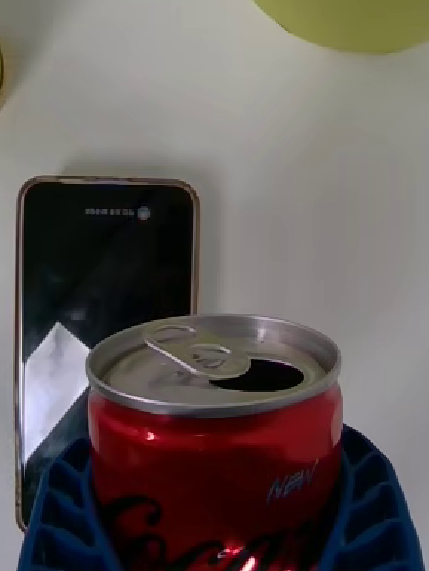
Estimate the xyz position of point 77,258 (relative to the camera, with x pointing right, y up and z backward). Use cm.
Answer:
(-6.0, 1.2, -25.7)

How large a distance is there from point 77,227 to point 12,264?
5.8cm

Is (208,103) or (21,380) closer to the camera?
(21,380)

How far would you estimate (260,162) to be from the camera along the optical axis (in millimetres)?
295

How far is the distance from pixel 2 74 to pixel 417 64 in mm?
210

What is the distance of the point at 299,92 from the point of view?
0.960 ft

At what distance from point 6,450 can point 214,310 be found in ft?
0.421

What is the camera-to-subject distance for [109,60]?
28.7 centimetres

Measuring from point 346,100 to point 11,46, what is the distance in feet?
0.560

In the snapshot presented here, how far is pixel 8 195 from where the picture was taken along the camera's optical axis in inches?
11.42

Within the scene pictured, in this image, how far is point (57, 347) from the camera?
0.852ft

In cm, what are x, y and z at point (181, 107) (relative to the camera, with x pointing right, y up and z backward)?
(-1.7, 9.0, -29.1)

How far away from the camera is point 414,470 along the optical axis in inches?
12.32

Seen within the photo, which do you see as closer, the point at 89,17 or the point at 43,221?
the point at 43,221

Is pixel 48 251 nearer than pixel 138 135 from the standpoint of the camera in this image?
Yes

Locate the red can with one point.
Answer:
(217, 499)

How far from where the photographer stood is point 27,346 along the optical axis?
0.259 m

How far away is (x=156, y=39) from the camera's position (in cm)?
28.7
